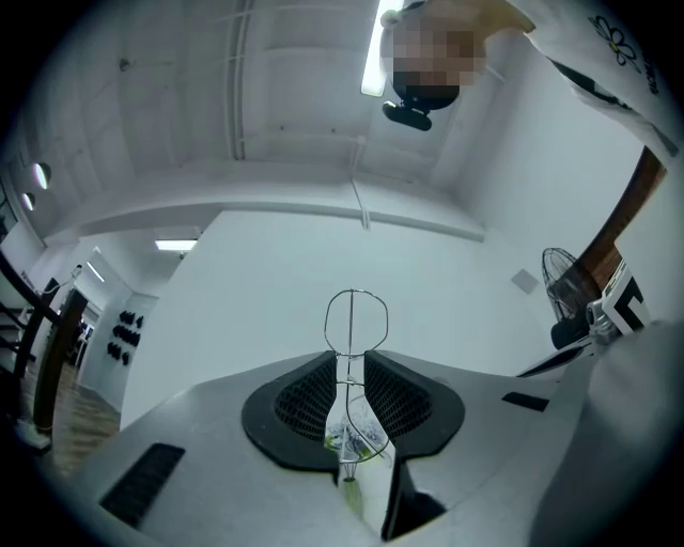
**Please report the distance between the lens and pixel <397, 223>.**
Roughly 116.0 centimetres.

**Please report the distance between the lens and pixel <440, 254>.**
Roughly 99.3 centimetres.

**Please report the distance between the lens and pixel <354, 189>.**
Roughly 136.0 centimetres.

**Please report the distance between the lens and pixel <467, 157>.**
Roughly 145.0 centimetres.

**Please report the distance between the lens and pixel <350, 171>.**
Roughly 166.9 centimetres.

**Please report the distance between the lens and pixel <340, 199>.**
Roughly 118.4 centimetres.

